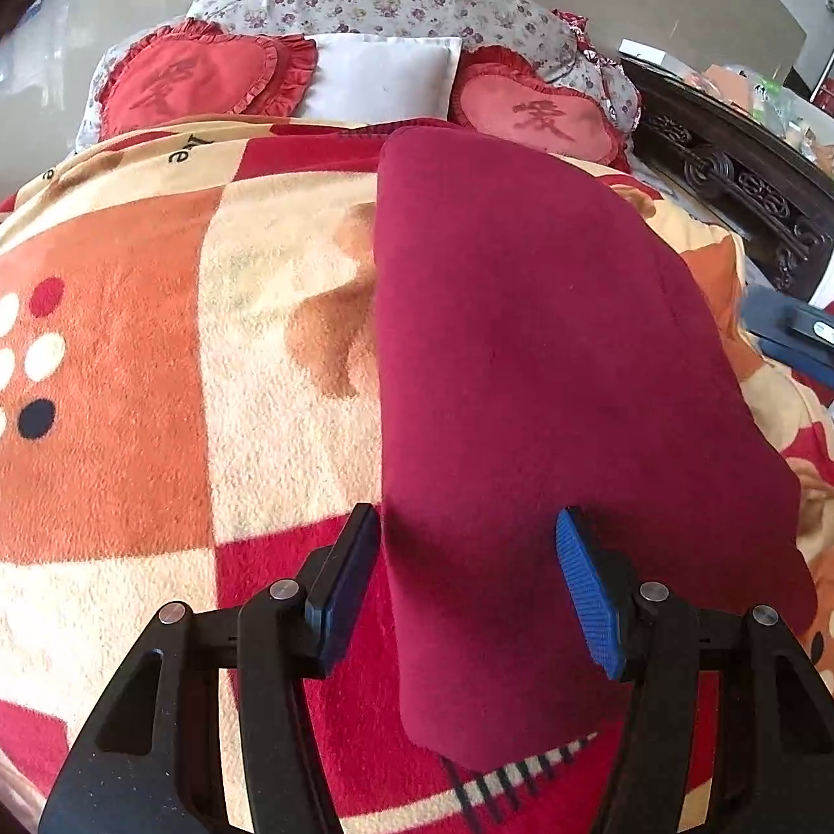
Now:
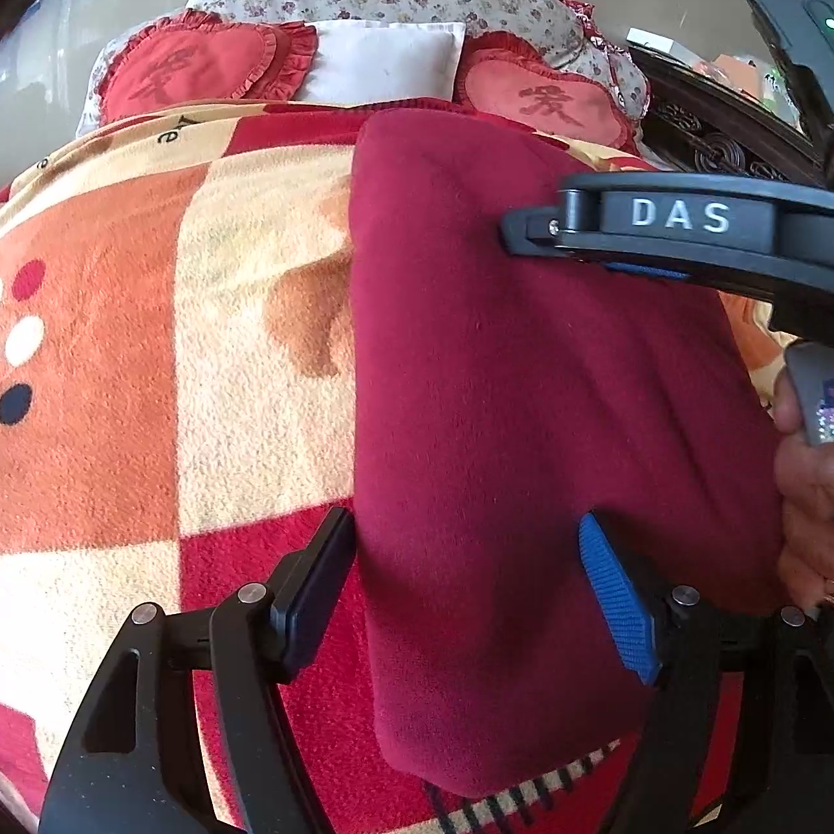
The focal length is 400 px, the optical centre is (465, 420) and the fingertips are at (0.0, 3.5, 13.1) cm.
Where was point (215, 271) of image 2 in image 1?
[237, 297]
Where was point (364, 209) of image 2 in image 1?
[388, 232]
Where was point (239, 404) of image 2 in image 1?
[265, 422]
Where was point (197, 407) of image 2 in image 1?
[226, 425]
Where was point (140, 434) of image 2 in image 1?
[170, 450]
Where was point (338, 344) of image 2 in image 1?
[356, 367]
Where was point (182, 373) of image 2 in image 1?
[209, 392]
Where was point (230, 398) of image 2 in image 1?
[256, 417]
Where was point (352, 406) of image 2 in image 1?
[372, 421]
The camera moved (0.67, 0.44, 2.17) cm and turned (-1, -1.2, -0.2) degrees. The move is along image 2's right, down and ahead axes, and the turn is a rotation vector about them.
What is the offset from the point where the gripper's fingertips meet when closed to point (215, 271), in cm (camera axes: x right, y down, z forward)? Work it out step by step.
In image 1: (237, 297)
Lens distortion: too large to triangulate
Estimated depth ≈ 15.8 cm
Right of the camera ≈ -12.3 cm
Down from the camera ≈ -7.3 cm
From the fingertips = (right, down, depth) - fingertips = (-12.3, -7.3, 15.8) - (0.0, 3.5, 13.1) = (-12.3, -10.8, 2.7) cm
Between the fingers? no
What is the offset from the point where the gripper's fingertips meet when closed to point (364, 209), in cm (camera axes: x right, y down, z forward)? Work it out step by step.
In image 1: (388, 232)
Lens distortion: too large to triangulate
Estimated depth ≈ 13.8 cm
Right of the camera ≈ -4.0 cm
Down from the camera ≈ -8.3 cm
From the fingertips = (right, down, depth) - fingertips = (-4.0, -8.3, 13.8) - (0.0, 3.5, 13.1) = (-4.0, -11.8, 0.7) cm
Between the fingers? no
